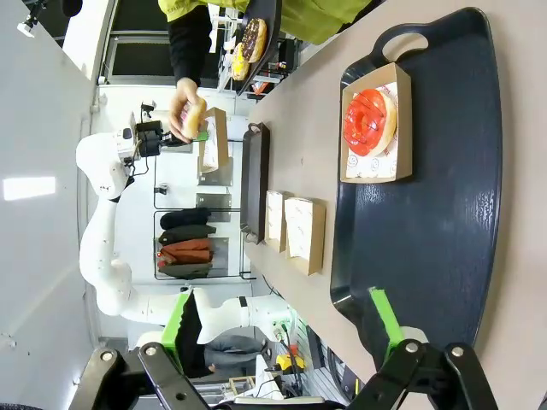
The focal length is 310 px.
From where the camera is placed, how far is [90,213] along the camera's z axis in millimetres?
3727

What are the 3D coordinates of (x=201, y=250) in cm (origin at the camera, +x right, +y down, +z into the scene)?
(-100.6, 53.6, 418.7)

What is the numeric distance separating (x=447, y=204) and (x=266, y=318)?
915 mm

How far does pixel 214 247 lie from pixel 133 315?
3.449 meters

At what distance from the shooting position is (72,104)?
293.2 cm

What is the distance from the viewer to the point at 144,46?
12.379 feet

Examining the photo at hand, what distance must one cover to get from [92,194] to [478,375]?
4507 mm

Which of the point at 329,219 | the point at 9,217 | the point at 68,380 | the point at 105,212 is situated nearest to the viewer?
the point at 329,219

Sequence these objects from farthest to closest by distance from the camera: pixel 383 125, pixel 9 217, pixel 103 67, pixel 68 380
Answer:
pixel 103 67
pixel 68 380
pixel 9 217
pixel 383 125

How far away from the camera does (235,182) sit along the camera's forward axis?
4.421 m

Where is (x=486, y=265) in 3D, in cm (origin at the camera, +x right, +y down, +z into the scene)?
(20.4, 5.1, 24.7)

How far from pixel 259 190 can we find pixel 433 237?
76.0cm

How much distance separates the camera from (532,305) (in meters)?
0.194

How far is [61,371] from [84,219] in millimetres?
1972

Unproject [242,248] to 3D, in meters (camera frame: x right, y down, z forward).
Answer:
(-0.472, 0.549, 4.552)

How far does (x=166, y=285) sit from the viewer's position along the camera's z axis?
423.0 centimetres

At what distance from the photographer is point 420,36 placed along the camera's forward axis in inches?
12.28

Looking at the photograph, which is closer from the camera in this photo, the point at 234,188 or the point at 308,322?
the point at 308,322

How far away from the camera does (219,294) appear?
445.7cm

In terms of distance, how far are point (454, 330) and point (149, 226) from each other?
4.277 m

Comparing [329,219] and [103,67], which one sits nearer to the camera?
[329,219]

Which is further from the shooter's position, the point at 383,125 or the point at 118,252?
the point at 118,252

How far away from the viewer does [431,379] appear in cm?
9.4
